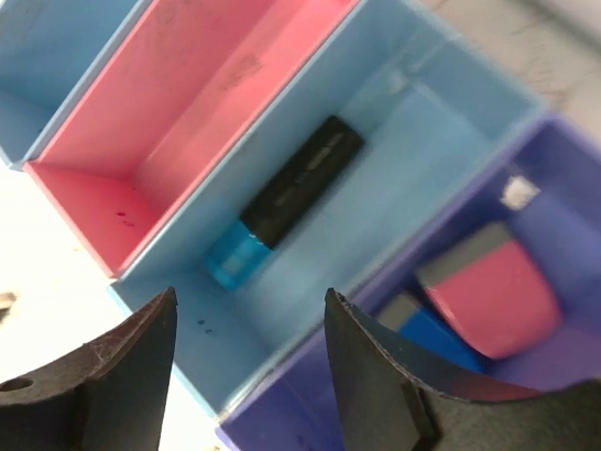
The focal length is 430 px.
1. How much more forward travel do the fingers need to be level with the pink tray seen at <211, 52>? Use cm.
Around 15.1 centimetres.
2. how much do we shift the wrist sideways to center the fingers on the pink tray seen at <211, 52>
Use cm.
Left 2.1 centimetres.
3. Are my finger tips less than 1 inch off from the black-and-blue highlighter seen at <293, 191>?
Nope.
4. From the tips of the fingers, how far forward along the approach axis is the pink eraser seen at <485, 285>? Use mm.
Around 25 millimetres.
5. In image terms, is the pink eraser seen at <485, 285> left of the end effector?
Nope.
